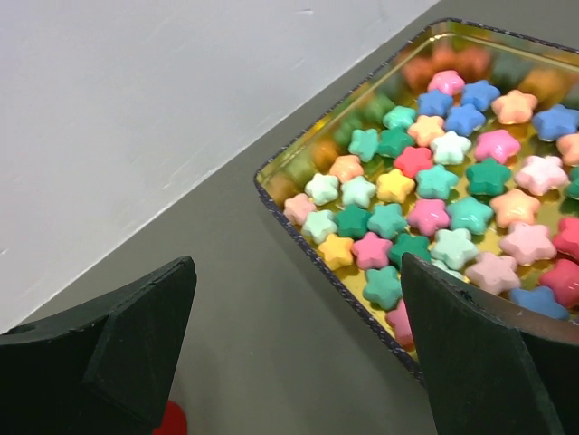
Distance from the claw tips to the gold tray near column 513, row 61 is estimated at 0.19 meters.
